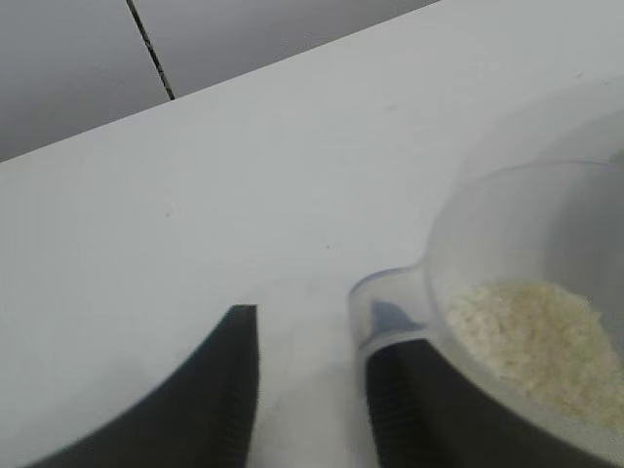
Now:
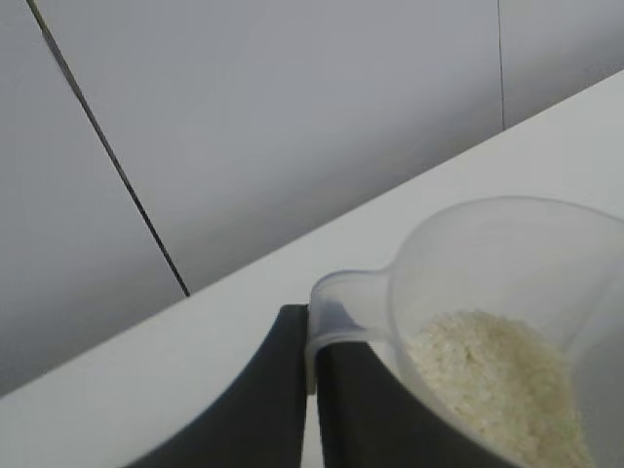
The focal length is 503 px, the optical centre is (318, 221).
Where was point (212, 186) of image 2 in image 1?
out of view
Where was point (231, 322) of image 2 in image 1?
[215, 121]
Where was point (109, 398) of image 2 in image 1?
[76, 180]
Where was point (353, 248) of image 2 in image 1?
[360, 60]
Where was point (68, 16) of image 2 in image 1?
out of view
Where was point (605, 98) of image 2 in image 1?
out of view
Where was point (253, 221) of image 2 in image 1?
[252, 30]
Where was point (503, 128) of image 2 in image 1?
out of view
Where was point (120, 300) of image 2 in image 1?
[97, 95]
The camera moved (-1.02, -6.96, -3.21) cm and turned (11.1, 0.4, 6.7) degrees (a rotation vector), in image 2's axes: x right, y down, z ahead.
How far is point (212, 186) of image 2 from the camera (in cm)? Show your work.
Match in image 1: out of view, so can't triangulate
Depth: about 44.7 cm
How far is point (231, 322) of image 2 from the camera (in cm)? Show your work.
Match in image 1: (215, 121)
Lens distortion: small
With the camera's turn undone = (215, 121) rotated by (-11.1, -0.4, -6.7) degrees = (208, 232)
Parallax in y = 232 - 322 = -90 px
Pixels from centre = 232 - 221 = 11 px
Depth = (focal length * move down - pixels from centre * move ahead) / parallax = (503 * (-6.96) - 11 * (-3.21)) / (-90) = (-3500.88 - (-35.31)) / (-90) = -3465.57 / (-90) = 38.5 cm
